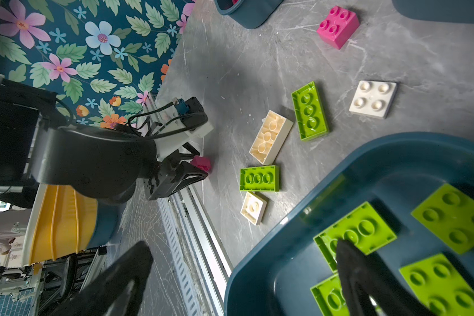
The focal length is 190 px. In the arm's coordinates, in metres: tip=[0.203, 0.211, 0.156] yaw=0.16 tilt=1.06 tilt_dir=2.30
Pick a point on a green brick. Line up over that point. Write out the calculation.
Green brick: at (449, 213)
Going straight down, the gripper lands at: (330, 233)
Error right in the image ~ 0.085 m
Error up in the image ~ 0.016 m
Image right, in the arm's axes = (cos(yaw), sin(yaw)) = (cos(0.16), sin(0.16)) = (0.987, 0.159)
Image up, in the arm's axes = (-sin(yaw), cos(yaw)) = (-0.159, 0.987)
Move = error right * image right + error up * image up = 0.085 * (0.987, 0.159) + 0.016 * (-0.159, 0.987) = (0.081, 0.029) m
Target = tip + move = (0.203, 0.211) + (0.081, 0.029) = (0.284, 0.240) m
Length of the move = sqrt(0.081**2 + 0.029**2) = 0.086 m
Lined up before the move (within 0.02 m)? 0.086 >= 0.02, so no
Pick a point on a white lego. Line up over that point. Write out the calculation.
White lego: at (374, 94)
Going straight down, the gripper lands at: (330, 233)
Error right in the image ~ 0.062 m
Error up in the image ~ 0.120 m
Image right, in the arm's axes = (cos(yaw), sin(yaw)) = (cos(0.16), sin(0.16)) = (0.987, 0.159)
Image up, in the arm's axes = (-sin(yaw), cos(yaw)) = (-0.159, 0.987)
Move = error right * image right + error up * image up = 0.062 * (0.987, 0.159) + 0.120 * (-0.159, 0.987) = (0.042, 0.128) m
Target = tip + move = (0.203, 0.211) + (0.042, 0.128) = (0.245, 0.339) m
Length of the move = sqrt(0.042**2 + 0.128**2) = 0.135 m
Lined up before the move (within 0.02 m)? 0.135 >= 0.02, so no
